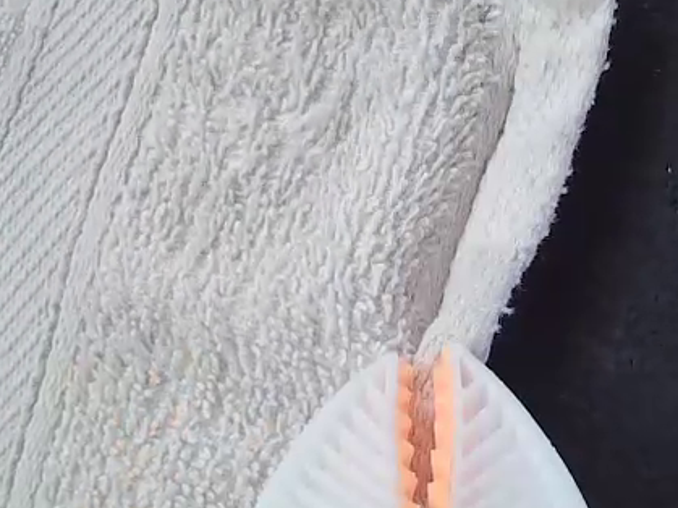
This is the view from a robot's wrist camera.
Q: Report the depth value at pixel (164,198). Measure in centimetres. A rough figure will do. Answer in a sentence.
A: Pixel (164,198) sits about 14 cm away.
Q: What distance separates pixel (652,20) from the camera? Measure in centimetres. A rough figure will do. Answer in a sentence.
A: It's about 13 cm away.
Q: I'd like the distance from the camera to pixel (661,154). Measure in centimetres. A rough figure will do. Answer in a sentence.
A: I'd estimate 13 cm.
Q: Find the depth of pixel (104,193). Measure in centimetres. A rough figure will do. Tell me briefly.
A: About 14 cm.
